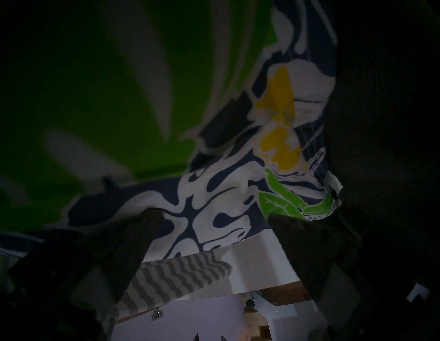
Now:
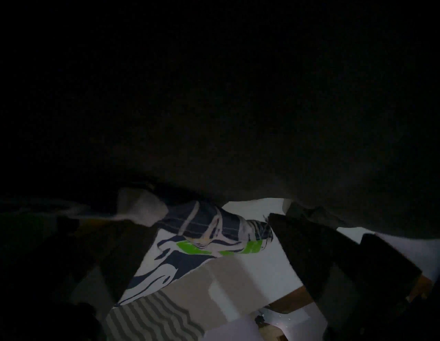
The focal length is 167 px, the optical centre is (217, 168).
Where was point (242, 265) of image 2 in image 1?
[262, 243]
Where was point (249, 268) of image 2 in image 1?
[268, 248]
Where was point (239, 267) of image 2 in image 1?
[258, 244]
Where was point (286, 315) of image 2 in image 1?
[276, 307]
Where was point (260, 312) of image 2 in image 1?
[252, 297]
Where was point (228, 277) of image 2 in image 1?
[245, 251]
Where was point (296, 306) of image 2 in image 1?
[288, 300]
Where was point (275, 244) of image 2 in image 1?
hidden
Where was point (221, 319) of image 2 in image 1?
[227, 290]
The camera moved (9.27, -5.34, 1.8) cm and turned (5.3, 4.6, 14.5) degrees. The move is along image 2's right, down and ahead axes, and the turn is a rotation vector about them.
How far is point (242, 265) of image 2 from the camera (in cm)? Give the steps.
In image 1: (262, 243)
Lens distortion: too large to triangulate
Depth ≈ 52.0 cm
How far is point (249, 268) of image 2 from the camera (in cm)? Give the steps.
In image 1: (268, 248)
Lens distortion: too large to triangulate
Depth ≈ 50.8 cm
